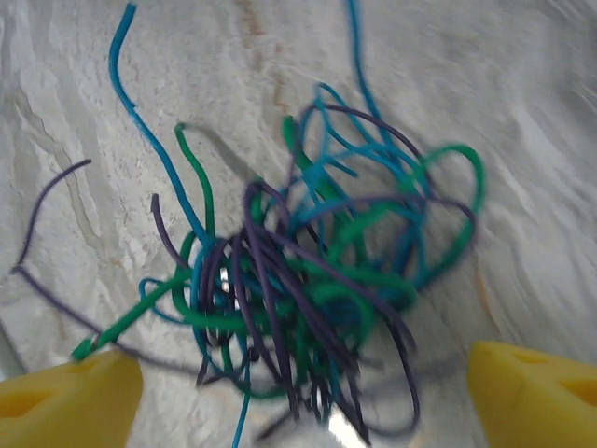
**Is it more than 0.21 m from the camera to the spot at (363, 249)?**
No.

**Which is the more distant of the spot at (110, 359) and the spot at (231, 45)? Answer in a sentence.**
When the spot at (110, 359) and the spot at (231, 45) are compared by camera distance, the farther is the spot at (231, 45).

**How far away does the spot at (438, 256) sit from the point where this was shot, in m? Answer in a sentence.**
In camera coordinates, the spot at (438, 256) has a depth of 0.124 m.

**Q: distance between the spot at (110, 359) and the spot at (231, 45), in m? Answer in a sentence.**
A string stretched from the spot at (110, 359) to the spot at (231, 45) would measure 0.131 m.

